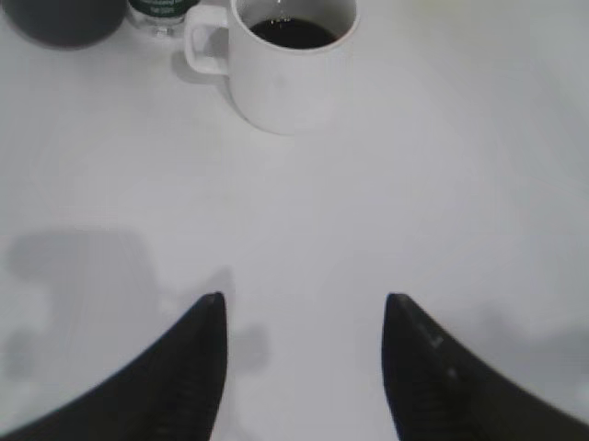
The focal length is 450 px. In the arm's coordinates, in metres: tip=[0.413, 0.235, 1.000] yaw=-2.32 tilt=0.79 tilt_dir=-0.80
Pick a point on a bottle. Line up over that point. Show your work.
Bottle: at (160, 17)
Going straight down, the gripper lands at: (283, 370)
Offset right in the picture ≈ -0.101 m
Offset up in the picture ≈ 0.252 m
Picture right, in the arm's axes = (cos(yaw), sin(yaw)) = (cos(-2.32), sin(-2.32)) = (-0.681, -0.732)
Picture up, in the arm's axes = (-sin(yaw), cos(yaw)) = (0.732, -0.681)
Move = offset right × picture right + offset up × picture up = -0.101 × (-0.681, -0.732) + 0.252 × (0.732, -0.681) = (0.253, -0.098) m
Goal = tip + move = (0.413, 0.235) + (0.253, -0.098) = (0.666, 0.137) m
Length of the move = √(0.253² + (-0.098)²) = 0.271 m
Lined up before moving (within 0.02 m)? 0.271 ≥ 0.02, so no
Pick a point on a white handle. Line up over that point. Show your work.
White handle: at (203, 16)
Going straight down, the gripper lands at: (283, 370)
Offset right in the picture ≈ -0.058 m
Offset up in the picture ≈ 0.208 m
Picture right, in the arm's axes = (cos(yaw), sin(yaw)) = (cos(-2.32), sin(-2.32)) = (-0.681, -0.732)
Picture up, in the arm's axes = (-sin(yaw), cos(yaw)) = (0.732, -0.681)
Move = offset right × picture right + offset up × picture up = -0.058 × (-0.681, -0.732) + 0.208 × (0.732, -0.681) = (0.192, -0.099) m
Goal = tip + move = (0.413, 0.235) + (0.192, -0.099) = (0.605, 0.136) m
Length of the move = √(0.192² + (-0.099)²) = 0.216 m
Lined up before moving (within 0.02 m)? 0.216 ≥ 0.02, so no
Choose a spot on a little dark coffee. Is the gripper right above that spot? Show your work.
Little dark coffee: at (287, 32)
Going straight down, the gripper lands at: (283, 370)
Offset right in the picture ≈ -0.004 m
Offset up in the picture ≈ 0.234 m
Picture right, in the arm's axes = (cos(yaw), sin(yaw)) = (cos(-2.32), sin(-2.32)) = (-0.681, -0.732)
Picture up, in the arm's axes = (-sin(yaw), cos(yaw)) = (0.732, -0.681)
Move = offset right × picture right + offset up × picture up = -0.004 × (-0.681, -0.732) + 0.234 × (0.732, -0.681) = (0.174, -0.156) m
Goal = tip + move = (0.413, 0.235) + (0.174, -0.156) = (0.587, 0.079) m
Length of the move = √(0.174² + (-0.156)²) = 0.234 m
Lined up (within 0.02 m)? 0.234 ≥ 0.02, so no
